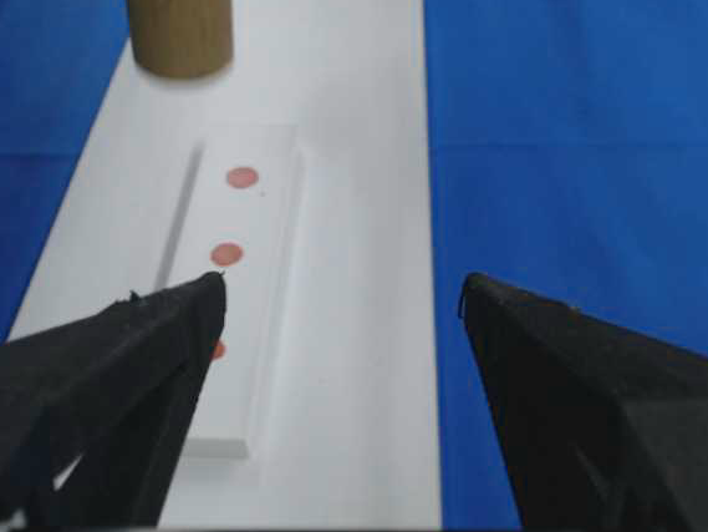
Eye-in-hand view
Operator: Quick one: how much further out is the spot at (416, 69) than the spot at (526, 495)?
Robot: That's about 44.0 cm.
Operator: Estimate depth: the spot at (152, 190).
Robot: Maybe 49.5 cm.
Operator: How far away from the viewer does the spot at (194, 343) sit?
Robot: Approximately 14.8 cm.
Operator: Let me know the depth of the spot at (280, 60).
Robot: That's 58.3 cm.
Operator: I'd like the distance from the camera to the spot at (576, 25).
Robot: It's about 61.0 cm away.
